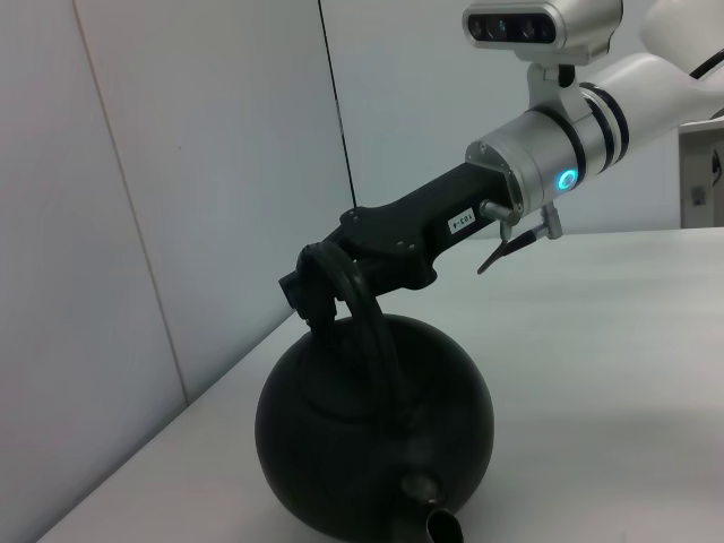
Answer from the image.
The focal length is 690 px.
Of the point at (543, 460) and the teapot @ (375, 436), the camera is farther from the point at (543, 460).
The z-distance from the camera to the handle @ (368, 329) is 34.1 centimeters.
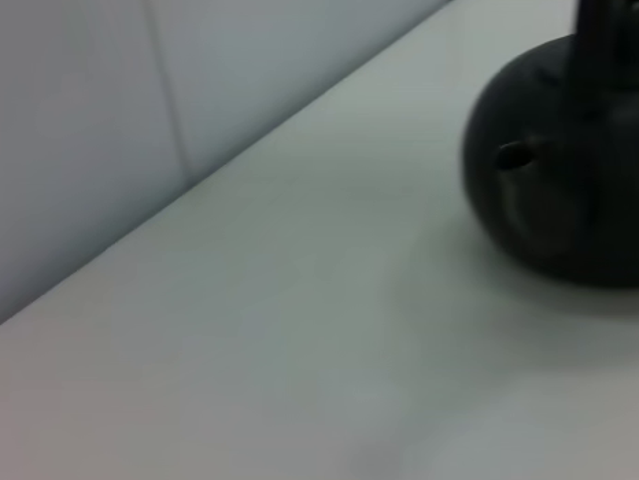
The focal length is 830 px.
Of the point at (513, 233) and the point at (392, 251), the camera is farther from the point at (392, 251).
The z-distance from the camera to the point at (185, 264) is 43.5 centimeters.
